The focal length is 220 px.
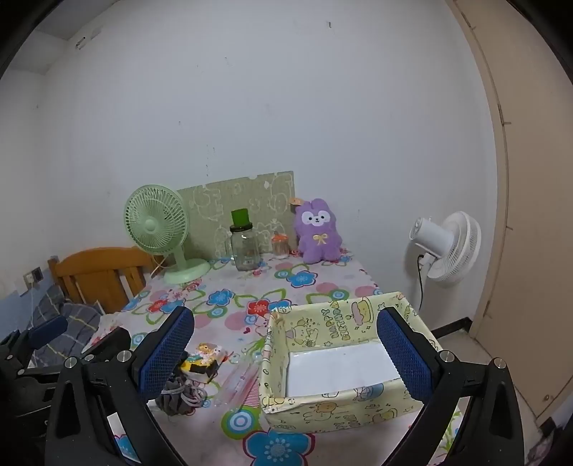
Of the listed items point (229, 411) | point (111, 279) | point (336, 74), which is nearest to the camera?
point (229, 411)

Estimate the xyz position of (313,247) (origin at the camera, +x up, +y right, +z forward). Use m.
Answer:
(-0.004, 0.085, 0.657)

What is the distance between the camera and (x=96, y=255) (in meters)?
0.761

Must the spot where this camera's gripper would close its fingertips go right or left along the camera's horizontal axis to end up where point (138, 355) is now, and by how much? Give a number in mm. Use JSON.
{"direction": "left", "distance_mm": 57}

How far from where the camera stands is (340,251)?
0.724m

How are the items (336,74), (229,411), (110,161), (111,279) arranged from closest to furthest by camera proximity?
(229,411), (336,74), (110,161), (111,279)

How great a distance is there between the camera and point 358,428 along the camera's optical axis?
18.5 cm

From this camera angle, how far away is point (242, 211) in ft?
2.110

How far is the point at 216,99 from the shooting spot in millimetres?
632

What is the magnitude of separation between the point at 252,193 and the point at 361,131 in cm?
45.6

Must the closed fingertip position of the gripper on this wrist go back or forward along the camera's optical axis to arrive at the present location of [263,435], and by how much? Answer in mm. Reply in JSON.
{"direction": "forward", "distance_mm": 67}

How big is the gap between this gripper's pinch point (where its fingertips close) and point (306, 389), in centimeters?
20.5

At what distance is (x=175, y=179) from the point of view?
719 mm

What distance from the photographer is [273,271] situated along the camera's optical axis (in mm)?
658

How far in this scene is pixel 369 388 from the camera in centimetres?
15.5

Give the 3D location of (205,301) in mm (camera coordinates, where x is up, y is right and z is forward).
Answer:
(-142, -204, 528)

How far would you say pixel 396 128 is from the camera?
67.4cm

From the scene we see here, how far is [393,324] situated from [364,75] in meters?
0.886

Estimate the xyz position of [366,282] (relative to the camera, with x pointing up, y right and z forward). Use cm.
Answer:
(-9.1, 20.4, 51.7)

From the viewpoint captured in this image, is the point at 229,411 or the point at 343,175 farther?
the point at 343,175

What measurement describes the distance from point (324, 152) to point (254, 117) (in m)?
0.272

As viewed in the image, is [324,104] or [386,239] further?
[386,239]

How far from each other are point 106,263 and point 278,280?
82.9 cm

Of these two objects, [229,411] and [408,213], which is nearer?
[229,411]

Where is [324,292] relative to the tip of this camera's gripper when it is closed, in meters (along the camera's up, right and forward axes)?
(-0.072, 0.092, 0.378)

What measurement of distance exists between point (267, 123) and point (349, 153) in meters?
0.305

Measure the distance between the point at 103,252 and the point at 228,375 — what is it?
0.889 meters
